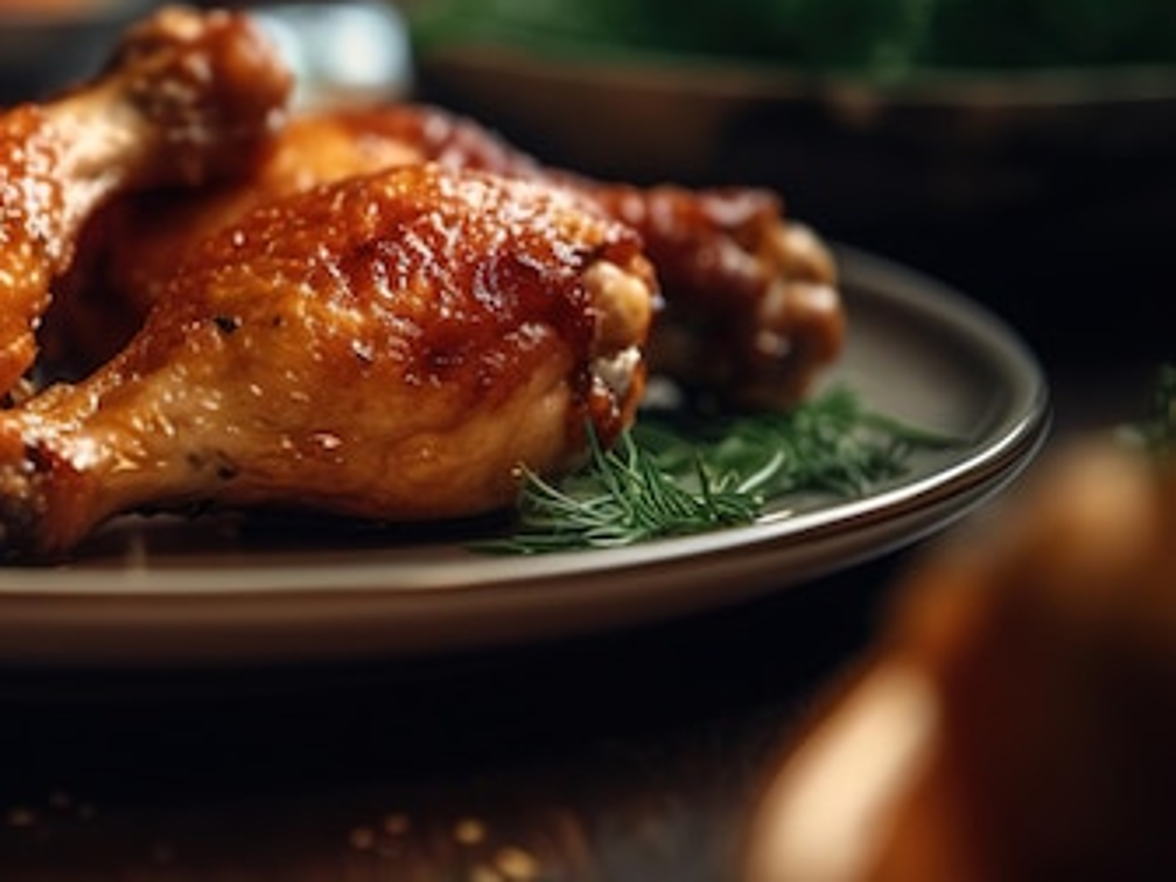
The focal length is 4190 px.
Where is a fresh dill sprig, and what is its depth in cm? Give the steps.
Pixel: (712, 474)
Opposite edges: (498, 544), (950, 439)
Apparent size = √((950 - 498)² + (544 - 439)²) = 464 px
Physical size ≈ 6.8 cm
Depth = focal length × physical size / apparent size = 4190 × 6.8 / 464 = 61.4 cm
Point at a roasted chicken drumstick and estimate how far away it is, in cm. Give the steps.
Pixel: (691, 246)
Opposite edges: (110, 211), (838, 288)
Apparent size = √((838 - 110)² + (288 - 211)²) = 732 px
Physical size ≈ 11.4 cm
Depth = focal length × physical size / apparent size = 4190 × 11.4 / 732 = 65.3 cm
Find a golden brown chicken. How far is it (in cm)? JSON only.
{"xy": [313, 376], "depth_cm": 57.6}
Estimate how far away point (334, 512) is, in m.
0.585
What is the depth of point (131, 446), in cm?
57.3
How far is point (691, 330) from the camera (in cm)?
65.5
